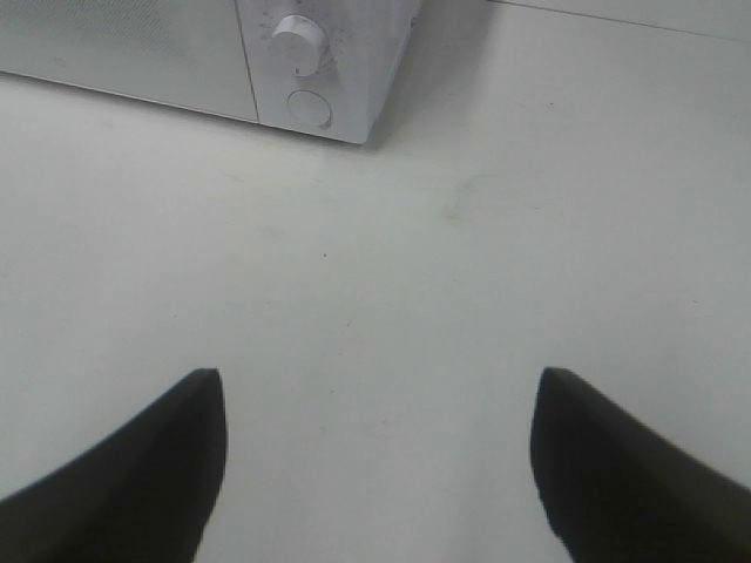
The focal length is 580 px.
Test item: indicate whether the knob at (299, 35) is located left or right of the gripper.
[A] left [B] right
[A] left
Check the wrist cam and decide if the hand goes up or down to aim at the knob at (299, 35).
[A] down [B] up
[B] up
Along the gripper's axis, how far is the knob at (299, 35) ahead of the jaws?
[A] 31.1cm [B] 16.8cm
[A] 31.1cm
